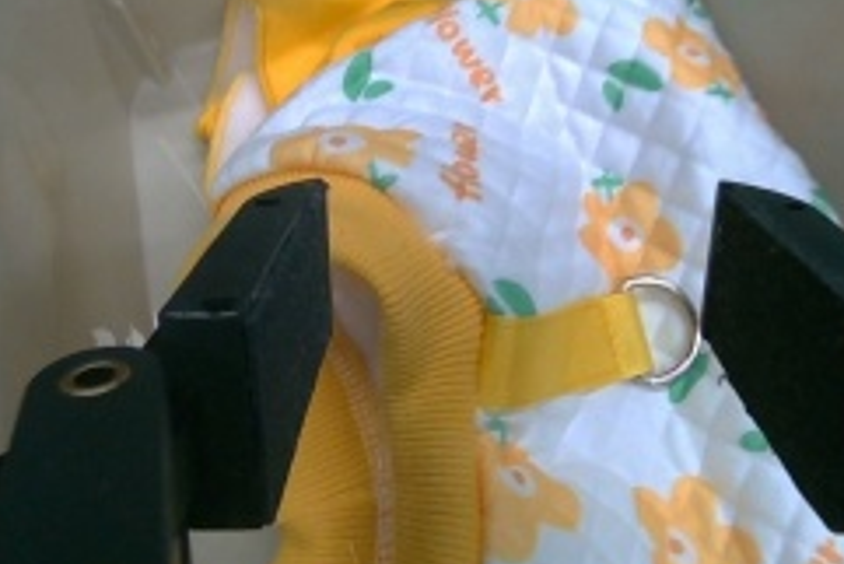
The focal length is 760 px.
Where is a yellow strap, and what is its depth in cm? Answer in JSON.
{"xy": [565, 352], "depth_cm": 16.7}
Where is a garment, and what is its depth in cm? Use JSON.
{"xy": [523, 127], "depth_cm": 18.7}
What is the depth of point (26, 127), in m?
0.151
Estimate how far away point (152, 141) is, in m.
0.215
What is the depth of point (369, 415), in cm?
14.1
